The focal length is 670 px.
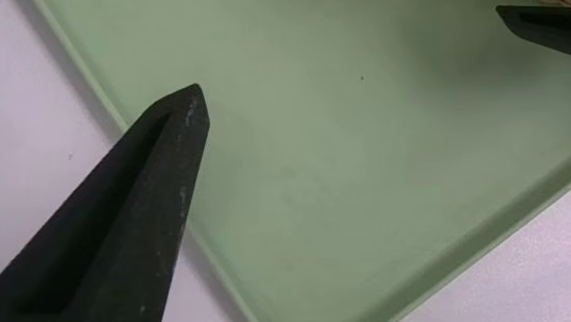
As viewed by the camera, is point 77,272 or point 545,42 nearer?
point 77,272

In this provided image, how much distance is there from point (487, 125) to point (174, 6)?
0.136 meters

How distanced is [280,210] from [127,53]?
0.273ft

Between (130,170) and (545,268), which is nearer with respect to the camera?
(130,170)

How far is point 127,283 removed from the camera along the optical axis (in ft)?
0.297

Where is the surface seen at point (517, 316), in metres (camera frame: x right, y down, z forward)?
(0.099, 0.066, 0.274)

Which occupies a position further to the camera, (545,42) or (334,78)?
(334,78)

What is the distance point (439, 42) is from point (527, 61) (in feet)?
0.135

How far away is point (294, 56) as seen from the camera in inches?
10.66

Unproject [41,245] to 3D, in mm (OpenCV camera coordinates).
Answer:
(-29, 10, 89)

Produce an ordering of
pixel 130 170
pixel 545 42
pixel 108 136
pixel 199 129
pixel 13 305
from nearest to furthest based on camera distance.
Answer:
pixel 13 305 < pixel 130 170 < pixel 199 129 < pixel 545 42 < pixel 108 136

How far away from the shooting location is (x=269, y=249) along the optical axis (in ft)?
0.870

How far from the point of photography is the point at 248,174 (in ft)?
0.874

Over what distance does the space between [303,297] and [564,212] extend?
0.391 feet

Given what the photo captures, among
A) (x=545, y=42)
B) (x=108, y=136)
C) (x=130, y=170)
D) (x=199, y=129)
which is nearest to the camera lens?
(x=130, y=170)

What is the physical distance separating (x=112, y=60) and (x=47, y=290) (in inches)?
7.52

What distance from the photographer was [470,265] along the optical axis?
0.263 meters

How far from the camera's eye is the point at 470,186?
273mm

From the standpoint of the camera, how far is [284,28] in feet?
0.890

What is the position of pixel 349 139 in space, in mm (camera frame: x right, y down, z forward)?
(27, -9, 270)

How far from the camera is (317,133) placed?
269mm

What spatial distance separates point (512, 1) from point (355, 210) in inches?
4.54

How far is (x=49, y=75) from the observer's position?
266mm
